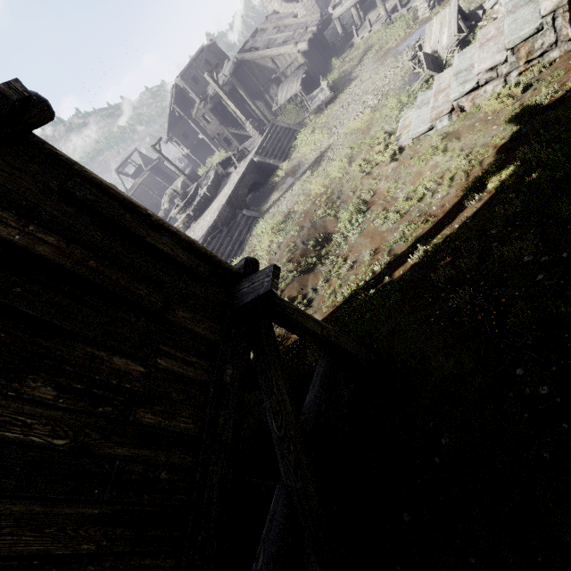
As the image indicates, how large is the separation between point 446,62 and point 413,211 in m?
7.65

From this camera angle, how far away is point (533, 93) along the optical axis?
7199 mm

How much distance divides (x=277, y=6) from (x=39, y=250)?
49518 mm

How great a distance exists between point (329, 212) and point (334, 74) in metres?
16.7

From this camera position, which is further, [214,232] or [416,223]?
[214,232]

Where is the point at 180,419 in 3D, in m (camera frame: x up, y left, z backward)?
(-1.15, 0.90, -2.44)

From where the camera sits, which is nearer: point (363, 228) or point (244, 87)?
point (363, 228)

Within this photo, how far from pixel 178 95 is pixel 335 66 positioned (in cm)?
2626

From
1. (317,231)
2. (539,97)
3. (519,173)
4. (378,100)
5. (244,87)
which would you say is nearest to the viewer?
(519,173)

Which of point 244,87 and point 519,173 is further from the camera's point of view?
point 244,87

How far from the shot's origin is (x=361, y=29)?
2205cm

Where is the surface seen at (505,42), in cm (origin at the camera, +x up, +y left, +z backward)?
(625, -565, -734)

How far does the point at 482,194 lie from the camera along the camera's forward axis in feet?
22.4

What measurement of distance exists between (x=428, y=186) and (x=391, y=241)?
2.05 meters

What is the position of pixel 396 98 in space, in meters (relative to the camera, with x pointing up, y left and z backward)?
(7.82, -4.64, -11.94)

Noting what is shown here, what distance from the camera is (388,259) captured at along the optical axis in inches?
317

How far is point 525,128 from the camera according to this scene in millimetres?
6734

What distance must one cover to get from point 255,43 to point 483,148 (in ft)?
85.7

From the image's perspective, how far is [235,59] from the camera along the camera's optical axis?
24.2 m

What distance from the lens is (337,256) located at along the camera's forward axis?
402 inches

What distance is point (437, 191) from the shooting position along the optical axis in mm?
8164

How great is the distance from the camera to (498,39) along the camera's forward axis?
26.3ft

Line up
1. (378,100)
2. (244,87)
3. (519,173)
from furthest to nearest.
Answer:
(244,87) → (378,100) → (519,173)
